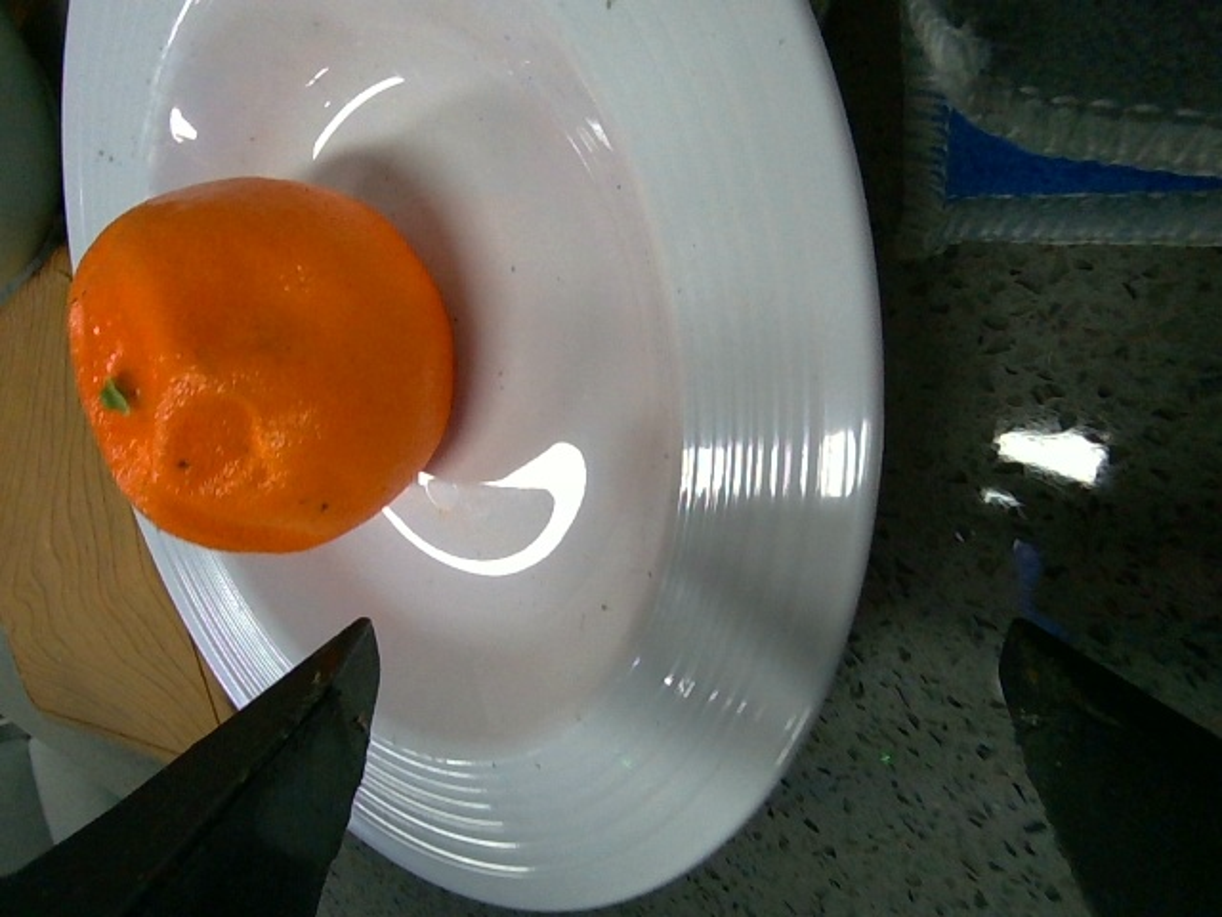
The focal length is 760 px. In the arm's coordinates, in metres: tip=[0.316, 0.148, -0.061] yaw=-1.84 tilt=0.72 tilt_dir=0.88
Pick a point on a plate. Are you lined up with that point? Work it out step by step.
Plate: pixel (764, 554)
Spot straight below the gripper: (718, 609)
Gap right in the image ≈ 0.007 m
Gap up in the image ≈ 0.010 m
Image right, in the arm's axes = (cos(yaw), sin(yaw)) = (cos(-1.84), sin(-1.84)) = (-0.266, -0.964)
Image up, in the arm's axes = (-sin(yaw), cos(yaw)) = (0.964, -0.266)
Move = gap right · image right + gap up · image up = 0.007 · (-0.266, -0.964) + 0.010 · (0.964, -0.266) = (0.008, -0.009) m
Target = tip + move = (0.316, 0.148) + (0.008, -0.009) = (0.324, 0.139) m
Distance to move = √(0.008² + (-0.009)²) = 0.012 m
Lined up (within 0.02 m)? 0.012 < 0.02, so yes
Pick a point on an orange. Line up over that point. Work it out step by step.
Orange: pixel (260, 365)
Spot straight below the gripper: (718, 609)
Gap right in the image ≈ -0.075 m
Gap up in the image ≈ 0.030 m
Image right, in the arm's axes = (cos(yaw), sin(yaw)) = (cos(-1.84), sin(-1.84)) = (-0.266, -0.964)
Image up, in the arm's axes = (-sin(yaw), cos(yaw)) = (0.964, -0.266)
Move = gap right · image right + gap up · image up = -0.075 · (-0.266, -0.964) + 0.030 · (0.964, -0.266) = (0.049, 0.064) m
Target = tip + move = (0.316, 0.148) + (0.049, 0.064) = (0.365, 0.212) m
Distance to move = √(0.049² + 0.064²) = 0.081 m
Already lined up (within 0.02 m)? 0.081 ≥ 0.02, so no
